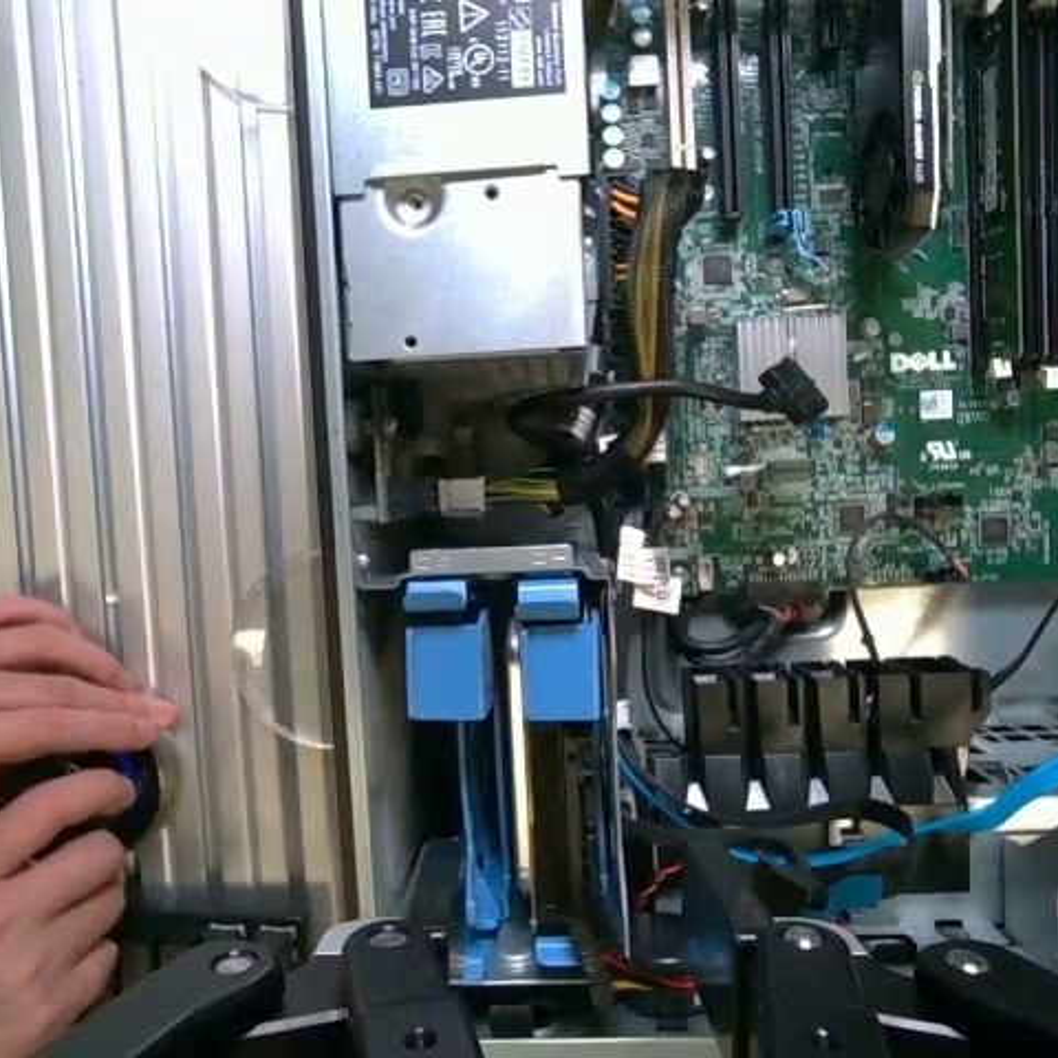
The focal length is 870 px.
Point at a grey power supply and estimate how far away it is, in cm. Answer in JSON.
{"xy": [444, 221], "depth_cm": 22.4}
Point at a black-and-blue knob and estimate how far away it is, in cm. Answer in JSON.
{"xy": [142, 807], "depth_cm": 39.0}
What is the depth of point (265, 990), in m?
0.091
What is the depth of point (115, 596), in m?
0.416
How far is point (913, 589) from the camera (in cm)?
38.1
